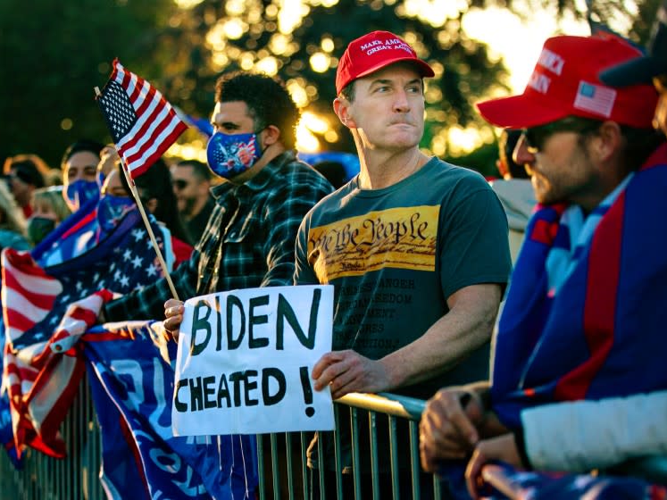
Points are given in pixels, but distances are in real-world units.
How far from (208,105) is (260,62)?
1.47 meters

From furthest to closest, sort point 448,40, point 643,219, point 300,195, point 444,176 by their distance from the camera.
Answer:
point 448,40
point 300,195
point 444,176
point 643,219

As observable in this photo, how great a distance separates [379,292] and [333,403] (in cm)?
44

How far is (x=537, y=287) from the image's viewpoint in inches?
139

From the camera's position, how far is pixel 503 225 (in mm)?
4735

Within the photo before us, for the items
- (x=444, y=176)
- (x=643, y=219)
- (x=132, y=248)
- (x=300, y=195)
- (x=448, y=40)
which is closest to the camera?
(x=643, y=219)

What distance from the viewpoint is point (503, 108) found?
378 centimetres

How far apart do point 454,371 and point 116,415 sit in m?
2.40

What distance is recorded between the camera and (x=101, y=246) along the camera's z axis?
7998mm

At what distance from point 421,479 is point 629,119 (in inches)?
60.5

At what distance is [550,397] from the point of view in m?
3.31

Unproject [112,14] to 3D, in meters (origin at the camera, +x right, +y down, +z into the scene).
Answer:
(-8.41, -8.97, 49.65)

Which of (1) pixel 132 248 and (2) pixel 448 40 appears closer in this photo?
(1) pixel 132 248

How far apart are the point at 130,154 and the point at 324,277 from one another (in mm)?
1800

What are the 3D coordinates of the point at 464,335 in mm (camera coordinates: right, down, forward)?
(453, 294, 4514)

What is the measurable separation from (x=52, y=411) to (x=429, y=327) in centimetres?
325

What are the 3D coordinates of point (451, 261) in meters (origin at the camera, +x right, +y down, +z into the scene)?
(0.42, 0.04, 4.64)

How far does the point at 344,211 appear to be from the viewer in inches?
202

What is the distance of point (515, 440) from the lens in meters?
3.24

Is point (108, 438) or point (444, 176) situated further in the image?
point (108, 438)

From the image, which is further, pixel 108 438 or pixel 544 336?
pixel 108 438

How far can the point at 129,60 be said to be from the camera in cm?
3615

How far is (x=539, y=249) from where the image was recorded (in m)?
3.63
